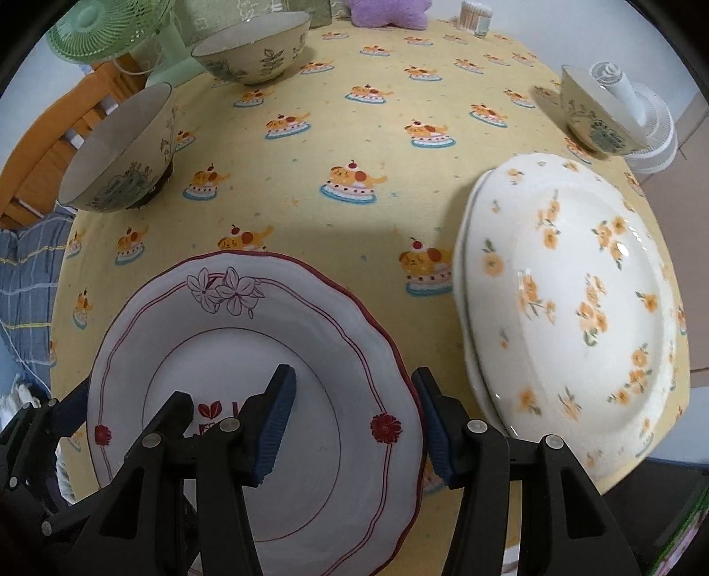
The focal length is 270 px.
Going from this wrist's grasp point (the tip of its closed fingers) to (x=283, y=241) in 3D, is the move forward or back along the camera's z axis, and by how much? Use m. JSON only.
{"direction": "forward", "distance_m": 0.030}

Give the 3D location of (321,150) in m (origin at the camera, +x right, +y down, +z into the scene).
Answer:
(-0.022, -0.113, 0.177)

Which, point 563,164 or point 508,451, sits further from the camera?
point 563,164

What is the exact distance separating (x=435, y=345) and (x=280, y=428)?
3.56 inches

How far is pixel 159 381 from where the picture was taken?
119 mm

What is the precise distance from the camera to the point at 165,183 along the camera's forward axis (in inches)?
7.08

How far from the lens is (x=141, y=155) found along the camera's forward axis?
119 millimetres

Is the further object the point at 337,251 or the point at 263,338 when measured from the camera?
the point at 337,251

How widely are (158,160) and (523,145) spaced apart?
0.978 feet

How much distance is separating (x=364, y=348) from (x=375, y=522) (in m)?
0.072

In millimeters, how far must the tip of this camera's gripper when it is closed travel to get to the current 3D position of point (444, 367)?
49

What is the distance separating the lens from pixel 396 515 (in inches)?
3.16

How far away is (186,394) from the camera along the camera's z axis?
11.1cm

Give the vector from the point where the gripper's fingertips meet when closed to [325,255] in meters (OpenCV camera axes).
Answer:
(-0.016, -0.065, 0.027)

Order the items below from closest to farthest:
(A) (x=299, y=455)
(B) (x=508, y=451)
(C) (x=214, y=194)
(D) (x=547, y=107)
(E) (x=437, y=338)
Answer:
(B) (x=508, y=451)
(A) (x=299, y=455)
(E) (x=437, y=338)
(C) (x=214, y=194)
(D) (x=547, y=107)

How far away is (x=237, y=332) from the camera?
0.418 ft

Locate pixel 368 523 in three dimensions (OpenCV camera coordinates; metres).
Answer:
(0.006, 0.086, 0.081)

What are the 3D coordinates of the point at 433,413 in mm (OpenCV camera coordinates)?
(28, 38, 86)

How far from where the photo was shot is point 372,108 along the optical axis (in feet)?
0.622

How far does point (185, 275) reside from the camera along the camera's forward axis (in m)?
0.119

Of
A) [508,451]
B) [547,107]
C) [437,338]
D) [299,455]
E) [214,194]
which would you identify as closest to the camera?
[508,451]

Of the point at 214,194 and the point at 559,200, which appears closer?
the point at 559,200

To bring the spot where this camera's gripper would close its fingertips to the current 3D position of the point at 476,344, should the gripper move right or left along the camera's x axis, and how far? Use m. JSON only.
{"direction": "right", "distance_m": 0.048}

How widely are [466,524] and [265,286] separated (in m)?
0.115

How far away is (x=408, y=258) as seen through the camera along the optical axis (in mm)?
154

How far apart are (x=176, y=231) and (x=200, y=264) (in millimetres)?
79

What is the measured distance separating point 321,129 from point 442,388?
0.665ft
